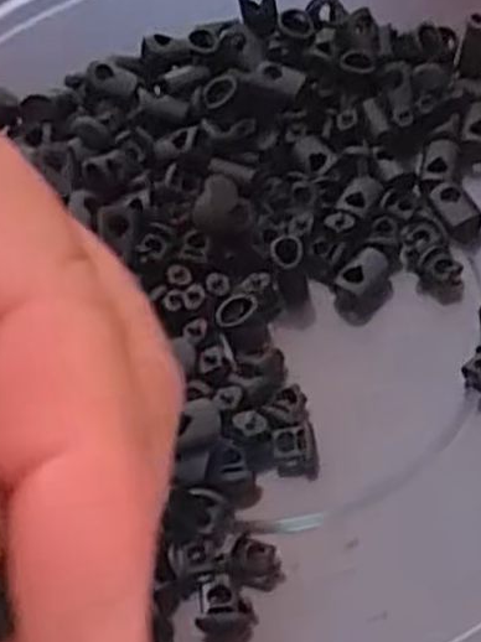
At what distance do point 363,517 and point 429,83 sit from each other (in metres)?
0.126

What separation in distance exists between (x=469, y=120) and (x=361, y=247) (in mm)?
52

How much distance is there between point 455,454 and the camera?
0.691ft

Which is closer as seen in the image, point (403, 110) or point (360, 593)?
point (360, 593)

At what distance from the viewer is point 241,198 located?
0.814ft

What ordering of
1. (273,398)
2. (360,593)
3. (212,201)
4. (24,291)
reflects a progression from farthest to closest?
(212,201), (273,398), (360,593), (24,291)

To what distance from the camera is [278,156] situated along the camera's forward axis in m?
0.260

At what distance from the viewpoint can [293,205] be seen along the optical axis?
0.247 m

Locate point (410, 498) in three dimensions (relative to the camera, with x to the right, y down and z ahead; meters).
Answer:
(0.039, 0.040, 0.206)

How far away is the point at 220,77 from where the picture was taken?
0.870 feet

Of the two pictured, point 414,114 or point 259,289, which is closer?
point 259,289

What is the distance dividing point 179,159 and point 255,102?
2.8 centimetres

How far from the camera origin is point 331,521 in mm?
205

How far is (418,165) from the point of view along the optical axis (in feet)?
0.823

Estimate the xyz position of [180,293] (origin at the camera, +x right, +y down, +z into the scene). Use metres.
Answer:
(-0.015, -0.007, 0.235)

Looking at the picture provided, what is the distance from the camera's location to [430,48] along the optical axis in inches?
10.26

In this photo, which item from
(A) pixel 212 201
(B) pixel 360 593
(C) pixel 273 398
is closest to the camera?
(B) pixel 360 593

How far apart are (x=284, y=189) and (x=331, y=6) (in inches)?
2.54

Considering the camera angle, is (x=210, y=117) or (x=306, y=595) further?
(x=210, y=117)

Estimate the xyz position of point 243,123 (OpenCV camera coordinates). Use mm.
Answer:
(1, -55, 264)

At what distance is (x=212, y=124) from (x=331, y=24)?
48mm

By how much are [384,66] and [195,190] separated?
0.065m

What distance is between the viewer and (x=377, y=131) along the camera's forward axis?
0.258 metres
